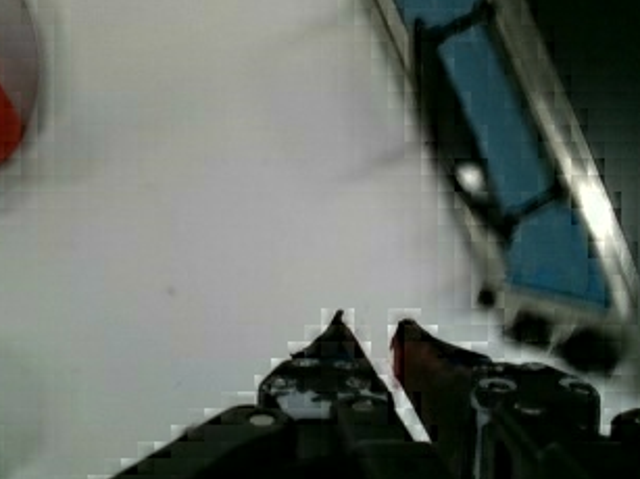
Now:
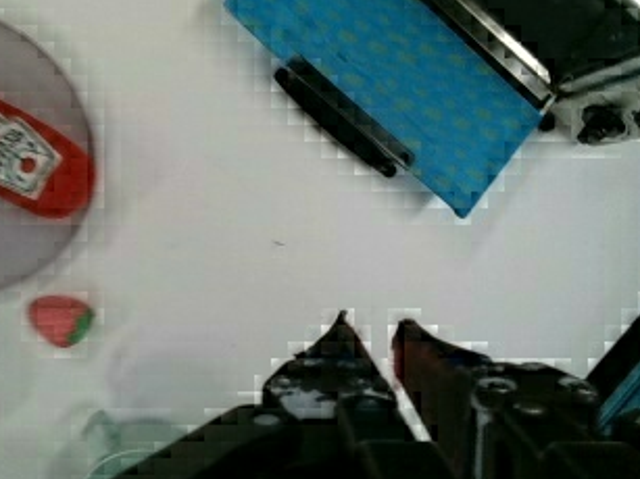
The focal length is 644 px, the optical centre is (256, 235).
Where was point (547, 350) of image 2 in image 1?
hidden
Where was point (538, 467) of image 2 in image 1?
on the gripper
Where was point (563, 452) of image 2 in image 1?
on the gripper
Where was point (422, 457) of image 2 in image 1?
on the gripper
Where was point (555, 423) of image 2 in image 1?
on the gripper
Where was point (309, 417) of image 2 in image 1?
on the gripper
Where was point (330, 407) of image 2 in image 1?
on the gripper
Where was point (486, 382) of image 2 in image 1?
on the gripper
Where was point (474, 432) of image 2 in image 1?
on the gripper
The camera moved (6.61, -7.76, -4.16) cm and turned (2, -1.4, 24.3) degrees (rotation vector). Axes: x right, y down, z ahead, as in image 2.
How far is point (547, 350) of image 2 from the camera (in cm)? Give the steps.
Match in image 1: hidden, so can't triangulate
Estimated depth ≈ 57.1 cm
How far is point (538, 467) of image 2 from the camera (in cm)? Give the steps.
Match in image 1: it moves with the camera, so can't triangulate
Estimated depth ≈ 9.1 cm
